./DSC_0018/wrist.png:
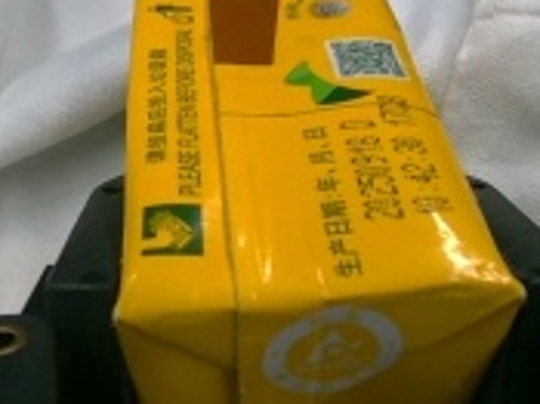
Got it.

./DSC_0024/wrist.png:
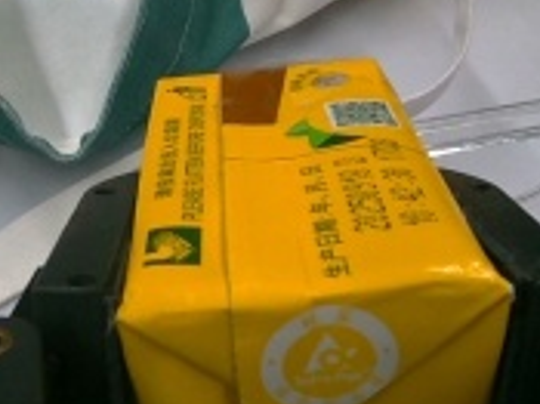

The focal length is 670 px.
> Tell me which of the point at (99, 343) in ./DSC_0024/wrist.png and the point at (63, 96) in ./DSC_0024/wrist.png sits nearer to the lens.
The point at (99, 343) in ./DSC_0024/wrist.png.
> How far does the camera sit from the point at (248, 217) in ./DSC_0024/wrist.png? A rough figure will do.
I'd estimate 7 cm.
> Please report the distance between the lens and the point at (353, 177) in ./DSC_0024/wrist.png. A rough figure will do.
8 cm.
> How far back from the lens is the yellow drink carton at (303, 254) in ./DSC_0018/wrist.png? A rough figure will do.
Roughly 6 cm.
